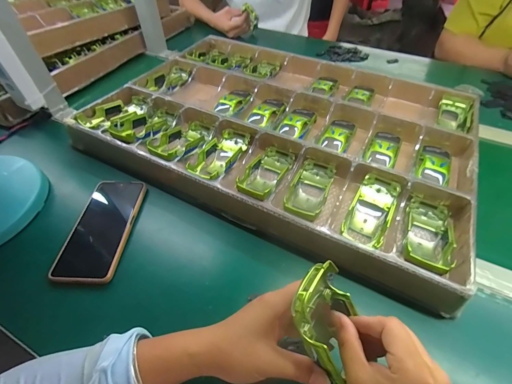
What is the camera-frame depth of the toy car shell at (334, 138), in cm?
50.1
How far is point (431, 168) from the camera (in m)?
0.439
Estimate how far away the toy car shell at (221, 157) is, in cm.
46.5
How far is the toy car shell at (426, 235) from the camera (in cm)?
36.4
